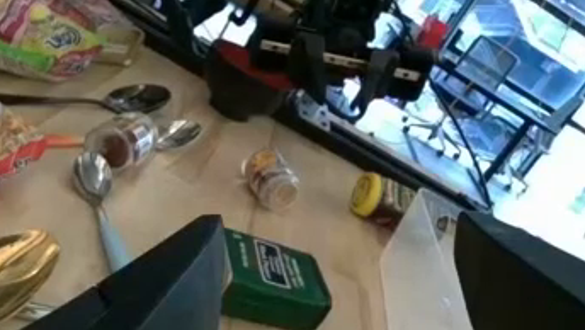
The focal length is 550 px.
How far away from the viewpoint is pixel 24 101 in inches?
17.85

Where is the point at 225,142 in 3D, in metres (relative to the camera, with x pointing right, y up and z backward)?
(-0.073, 0.025, -0.610)

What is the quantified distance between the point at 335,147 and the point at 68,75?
37.4 cm

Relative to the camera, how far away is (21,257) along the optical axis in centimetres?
28.0

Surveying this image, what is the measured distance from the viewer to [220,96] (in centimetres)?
65.1

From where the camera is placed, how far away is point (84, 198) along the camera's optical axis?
1.281ft

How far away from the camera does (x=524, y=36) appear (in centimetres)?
398.9

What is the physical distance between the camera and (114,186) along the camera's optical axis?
0.424 meters

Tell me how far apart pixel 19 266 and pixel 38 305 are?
1.14 inches

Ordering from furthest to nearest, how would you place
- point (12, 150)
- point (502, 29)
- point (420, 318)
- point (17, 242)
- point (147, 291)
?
point (502, 29)
point (420, 318)
point (12, 150)
point (17, 242)
point (147, 291)

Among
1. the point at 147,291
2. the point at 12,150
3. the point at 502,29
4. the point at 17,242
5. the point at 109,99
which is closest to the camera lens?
the point at 147,291

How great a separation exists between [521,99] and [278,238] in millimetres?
4052

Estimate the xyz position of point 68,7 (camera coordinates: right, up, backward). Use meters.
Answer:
(-0.236, 0.167, -0.586)

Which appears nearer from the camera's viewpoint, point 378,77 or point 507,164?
point 378,77

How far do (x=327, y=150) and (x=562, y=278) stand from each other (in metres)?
0.691

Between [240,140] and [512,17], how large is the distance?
385.5 centimetres

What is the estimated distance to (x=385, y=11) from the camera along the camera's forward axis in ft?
1.893

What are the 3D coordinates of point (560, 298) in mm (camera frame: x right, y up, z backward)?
(36, -18, -75)

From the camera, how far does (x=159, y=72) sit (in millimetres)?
680

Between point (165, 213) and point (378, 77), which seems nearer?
point (165, 213)

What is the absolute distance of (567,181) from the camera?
4211 mm

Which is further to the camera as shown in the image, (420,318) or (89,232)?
(420,318)

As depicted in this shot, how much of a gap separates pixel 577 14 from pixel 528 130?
88.8 centimetres
